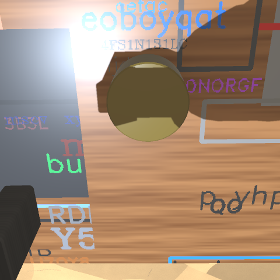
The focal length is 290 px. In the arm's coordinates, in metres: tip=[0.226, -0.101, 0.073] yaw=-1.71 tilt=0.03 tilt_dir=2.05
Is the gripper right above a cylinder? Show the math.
Cylinder: pixel (147, 98)
Where the gripper would land: (161, 129)
Gap right in the image ≈ -0.008 m
Gap up in the image ≈ 0.018 m
Image right, in the arm's axes = (cos(yaw), sin(yaw)) = (cos(-1.71), sin(-1.71)) = (-0.139, -0.990)
Image up, in the arm's axes = (-sin(yaw), cos(yaw)) = (0.990, -0.139)
Move = gap right × image right + gap up × image up = -0.008 × (-0.139, -0.990) + 0.018 × (0.990, -0.139) = (0.019, 0.005) m
Goal = tip + move = (0.226, -0.101) + (0.019, 0.005) = (0.245, -0.096) m
Length of the move = √(0.019² + 0.005²) = 0.01965 m
Lined up (within 0.02 m)? 0.01965 < 0.02, so yes
